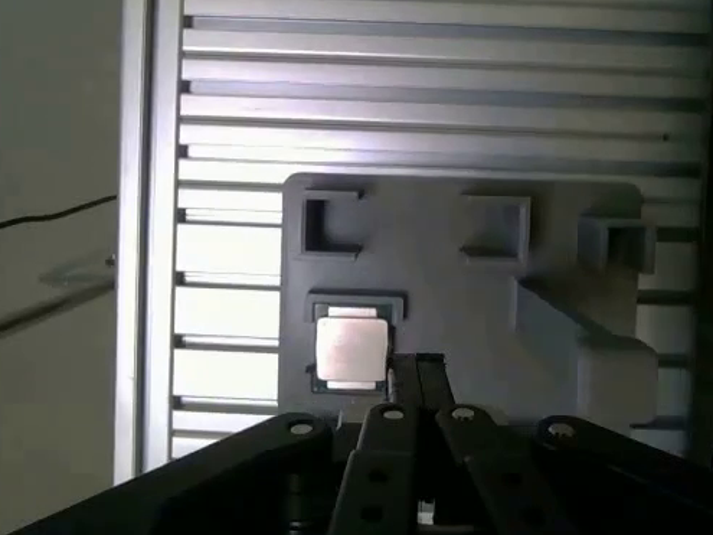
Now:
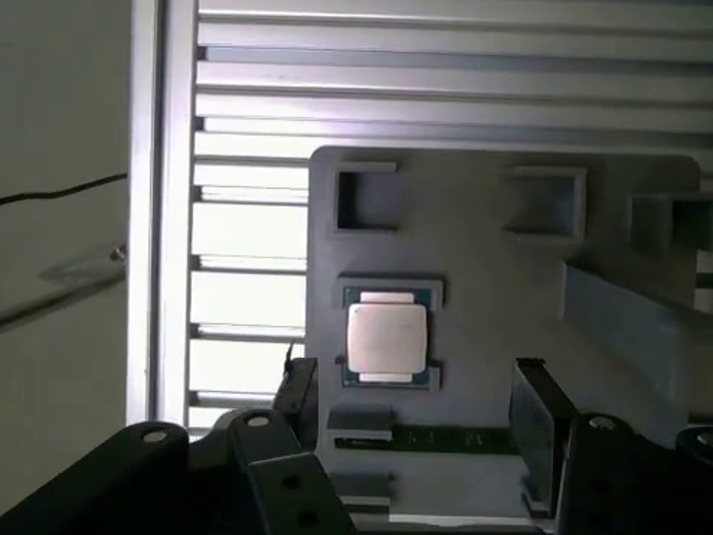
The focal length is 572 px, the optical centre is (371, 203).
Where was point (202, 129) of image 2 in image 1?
[186, 156]
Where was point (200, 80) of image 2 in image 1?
[184, 111]
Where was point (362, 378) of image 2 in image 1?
[329, 385]
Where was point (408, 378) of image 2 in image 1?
[371, 386]
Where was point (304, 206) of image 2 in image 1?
[280, 228]
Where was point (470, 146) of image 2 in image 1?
[431, 173]
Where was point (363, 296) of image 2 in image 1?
[331, 311]
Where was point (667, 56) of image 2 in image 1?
[612, 92]
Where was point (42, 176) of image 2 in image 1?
[41, 182]
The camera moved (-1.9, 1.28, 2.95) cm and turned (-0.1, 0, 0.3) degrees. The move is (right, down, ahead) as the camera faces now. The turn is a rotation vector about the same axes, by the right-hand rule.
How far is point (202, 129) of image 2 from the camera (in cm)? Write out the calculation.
In image 1: (186, 156)
Lens distortion: small
Corrected for the turn = (186, 156) rotated by (0.1, 0, -0.3) degrees = (186, 156)
Shift in y = 156 − 129 = 27 px
Pixels from centre = 156 − 203 = -47 px
Depth = (focal length × move down − pixels from centre × move ahead) ÷ shift = (572 × 1.28 − (-47) × 2.95) ÷ 27 = (732.16 − (-138.65)) ÷ 27 = 870.81 ÷ 27 = 32.3 cm
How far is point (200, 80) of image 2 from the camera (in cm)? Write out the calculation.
In image 1: (184, 111)
Lens distortion: small
Corrected for the turn = (184, 111) rotated by (0.1, 0, -0.3) degrees = (183, 111)
Shift in y = 111 − 80 = 31 px
Pixels from centre = 111 − 203 = -92 px
Depth = (focal length × move down − pixels from centre × move ahead) ÷ shift = (572 × 1.28 − (-92) × 2.95) ÷ 31 = (732.16 − (-271.4)) ÷ 31 = 1003.56 ÷ 31 = 32.4 cm
